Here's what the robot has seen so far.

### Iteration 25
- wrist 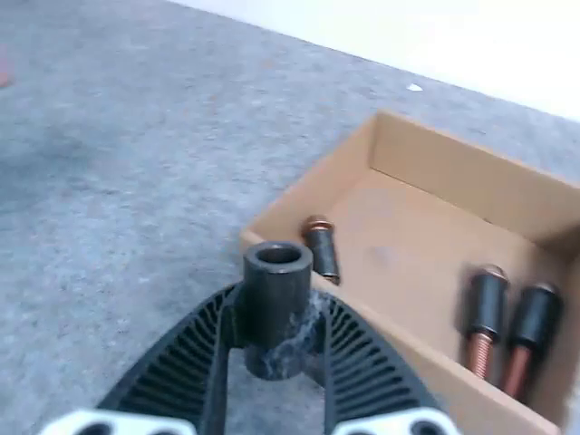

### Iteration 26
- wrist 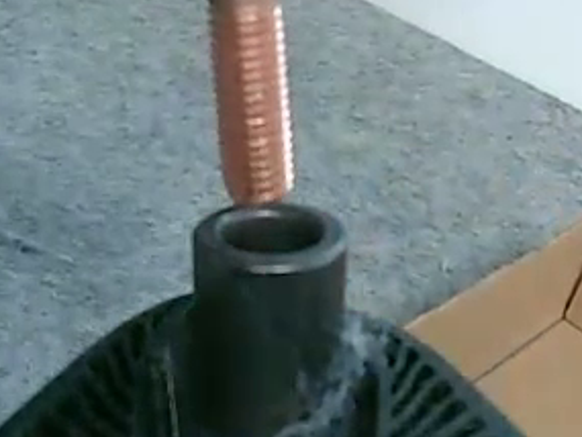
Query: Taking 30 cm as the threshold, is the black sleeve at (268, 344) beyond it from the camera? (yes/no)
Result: No
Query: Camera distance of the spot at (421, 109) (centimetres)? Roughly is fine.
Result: Approximately 47 cm
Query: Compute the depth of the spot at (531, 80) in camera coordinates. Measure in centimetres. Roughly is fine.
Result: Approximately 51 cm
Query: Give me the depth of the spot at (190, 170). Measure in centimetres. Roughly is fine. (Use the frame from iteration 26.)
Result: Approximately 38 cm
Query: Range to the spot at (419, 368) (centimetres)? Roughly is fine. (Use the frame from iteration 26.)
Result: Approximately 11 cm
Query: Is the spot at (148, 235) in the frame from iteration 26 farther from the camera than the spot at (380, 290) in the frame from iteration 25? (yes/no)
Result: Yes
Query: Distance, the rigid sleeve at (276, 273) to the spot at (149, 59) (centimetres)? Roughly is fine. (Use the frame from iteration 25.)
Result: Approximately 42 cm
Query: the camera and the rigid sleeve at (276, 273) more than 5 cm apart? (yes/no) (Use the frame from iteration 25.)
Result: Yes
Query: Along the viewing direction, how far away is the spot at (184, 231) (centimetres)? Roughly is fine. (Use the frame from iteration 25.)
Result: Approximately 28 cm
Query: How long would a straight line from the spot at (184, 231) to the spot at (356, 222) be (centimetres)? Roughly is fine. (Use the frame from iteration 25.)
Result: Approximately 12 cm
